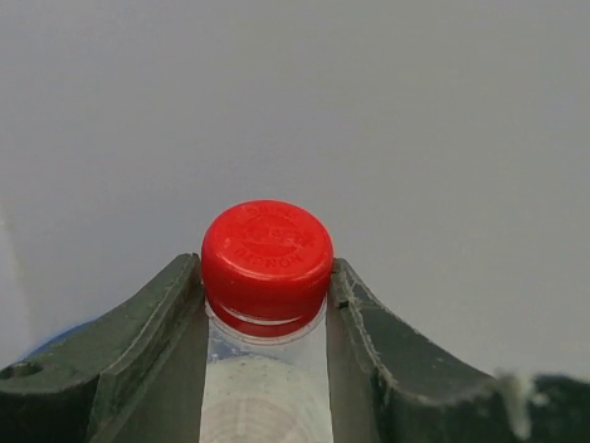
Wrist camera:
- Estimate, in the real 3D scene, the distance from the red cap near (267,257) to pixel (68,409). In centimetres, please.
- Approximately 7.5 cm.
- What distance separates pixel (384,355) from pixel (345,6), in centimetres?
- Approximately 41.6 cm.
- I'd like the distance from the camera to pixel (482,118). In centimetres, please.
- Approximately 47.5 cm.
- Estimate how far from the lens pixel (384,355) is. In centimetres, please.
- Approximately 8.2 cm.
